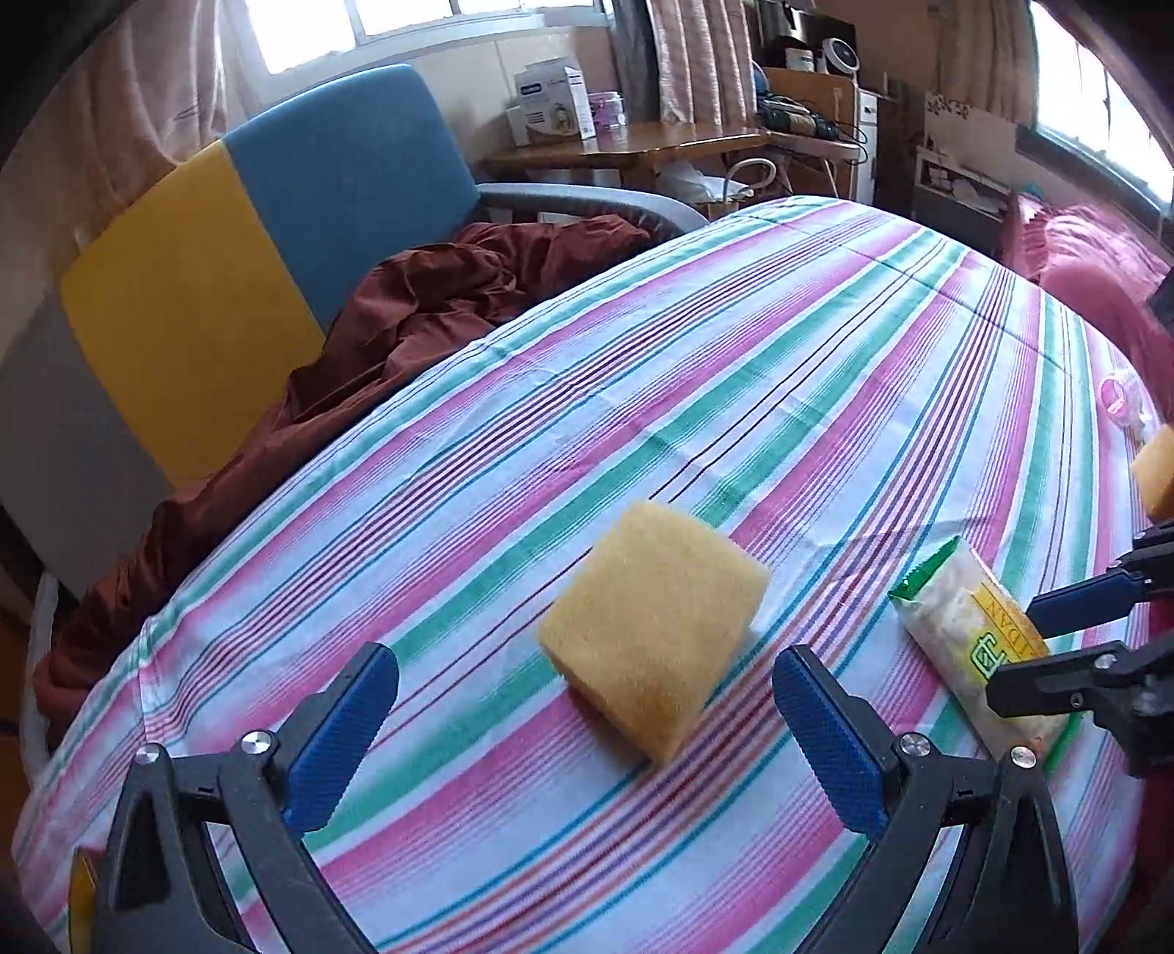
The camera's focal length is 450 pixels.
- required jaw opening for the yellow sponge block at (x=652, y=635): 58 mm
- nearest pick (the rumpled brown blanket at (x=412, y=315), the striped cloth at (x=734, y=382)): the striped cloth
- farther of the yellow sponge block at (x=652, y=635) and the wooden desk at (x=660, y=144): the wooden desk
